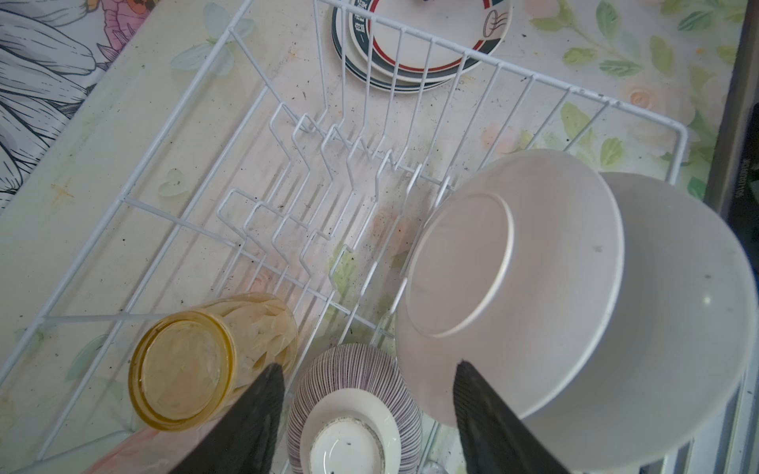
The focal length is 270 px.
How far must the arm move sideways so the gripper is aligned with the amber tumbler located at <184, 361> (centimeters)?
Left 10.9 centimeters
How far must the arm move sideways so the gripper is aligned with the upside-down ribbed grey-purple bowl located at <353, 381> (centimeters)?
Left 1.1 centimeters
Quick check: fingertips to the amber tumbler located at <184, 361>, along the approach axis, how far (centimeters)?
Approx. 4.9 centimeters
